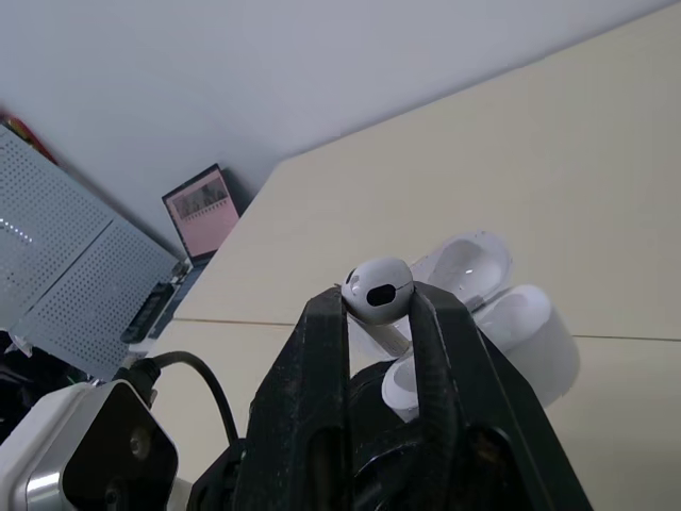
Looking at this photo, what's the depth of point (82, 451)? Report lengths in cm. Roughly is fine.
12 cm

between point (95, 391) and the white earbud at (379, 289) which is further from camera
point (95, 391)

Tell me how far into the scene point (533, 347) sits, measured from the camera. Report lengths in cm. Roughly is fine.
9 cm

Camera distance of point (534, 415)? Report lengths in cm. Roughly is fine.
6 cm

